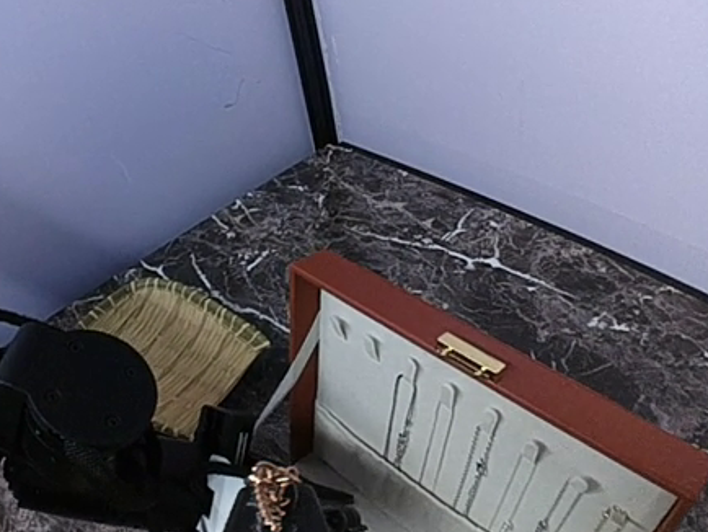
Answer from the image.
Q: The spot at (336, 363) closer than 0.2 metres to the lens?
A: No.
Q: Range to the spot at (428, 67)? (Unit: meters) A rough figure will do. Tell me briefly.
A: 0.68 metres from the camera.
Q: Nearer to camera: the spot at (95, 348), or the spot at (400, 67)? Tell me briefly.
A: The spot at (95, 348) is nearer the lens.
Q: In terms of depth, which comes first from the camera: the spot at (157, 56) or the spot at (207, 469)? Tell me briefly.
A: The spot at (207, 469) sits closer.
